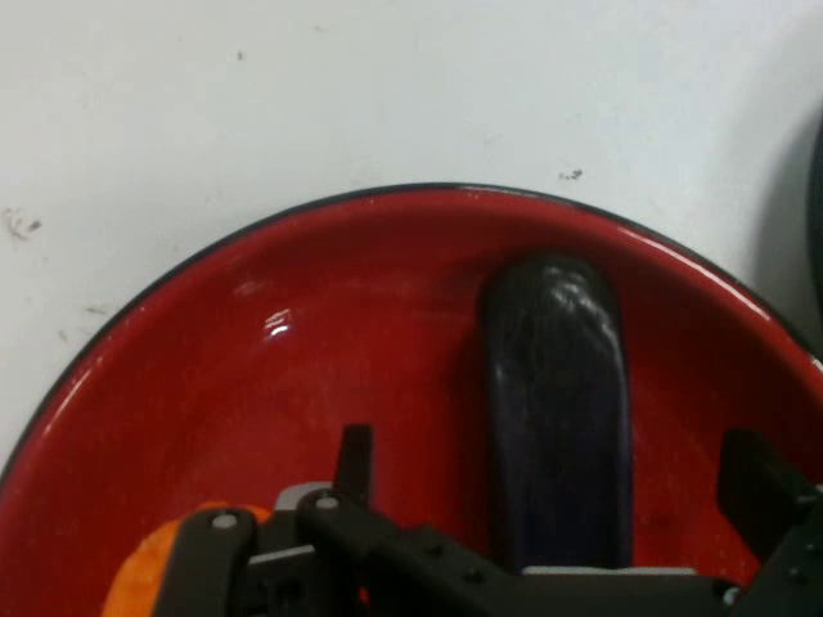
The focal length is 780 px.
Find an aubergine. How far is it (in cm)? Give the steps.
Location: (557, 411)
Edges: (489, 416), (628, 407)
Size in the image = sqrt((628 - 489)^2 + (416 - 407)^2) = 139 px
Actual size: about 3.6 cm
Depth = focal length * actual size / size in the image = 780 * 3.6 / 139 = 20.2 cm
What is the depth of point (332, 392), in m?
0.247
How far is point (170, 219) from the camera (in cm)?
27.5
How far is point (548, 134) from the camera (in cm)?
26.9
